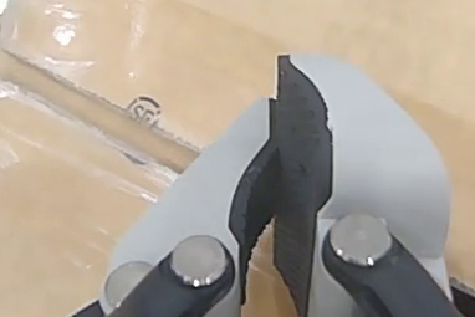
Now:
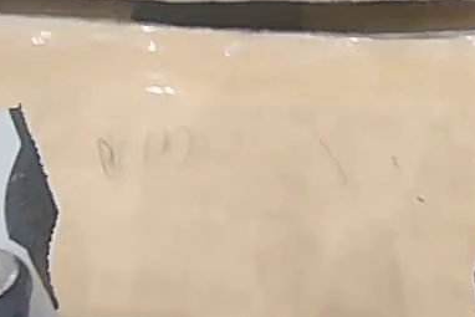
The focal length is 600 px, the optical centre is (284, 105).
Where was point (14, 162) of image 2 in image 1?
moved
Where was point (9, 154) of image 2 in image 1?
moved
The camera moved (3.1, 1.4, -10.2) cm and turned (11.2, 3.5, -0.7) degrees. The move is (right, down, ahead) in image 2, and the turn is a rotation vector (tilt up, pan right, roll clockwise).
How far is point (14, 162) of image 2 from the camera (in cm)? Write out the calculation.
Same point in image 1: it moved, so can't triangulate
Estimated depth ≈ 10.4 cm
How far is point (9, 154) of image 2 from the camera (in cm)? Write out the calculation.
Same point in image 1: it moved, so can't triangulate
Estimated depth ≈ 10.4 cm
